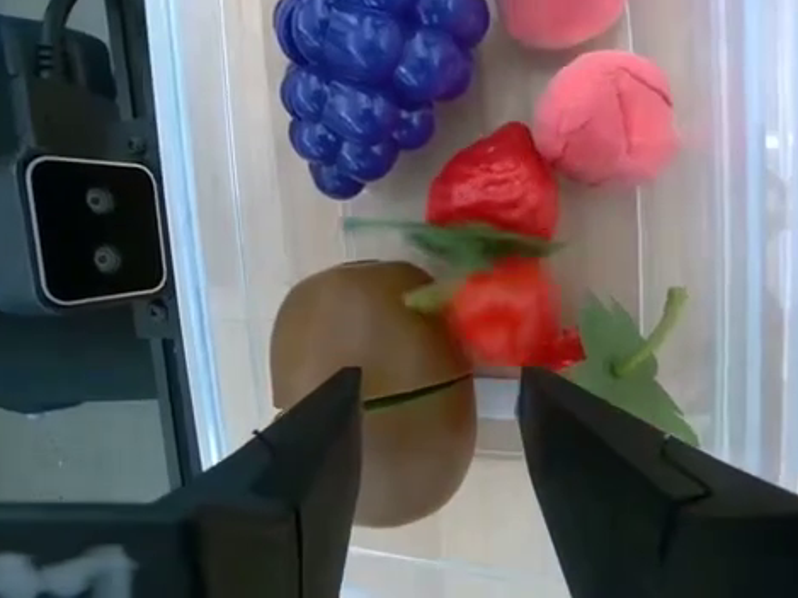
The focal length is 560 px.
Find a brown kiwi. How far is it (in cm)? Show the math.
Location: (344, 322)
Edge pixels: (321, 271), (430, 513)
Size in pixels = sqrt((430 - 321)^2 + (513 - 271)^2) = 265 px
True size: about 6.3 cm
Distance = focal length * true size / size in pixels = 560 * 6.3 / 265 = 13.3 cm
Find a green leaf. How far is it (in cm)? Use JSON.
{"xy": [613, 375], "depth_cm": 13.0}
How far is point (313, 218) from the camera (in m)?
0.174
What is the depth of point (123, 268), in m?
0.170
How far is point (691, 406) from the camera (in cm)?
14.1
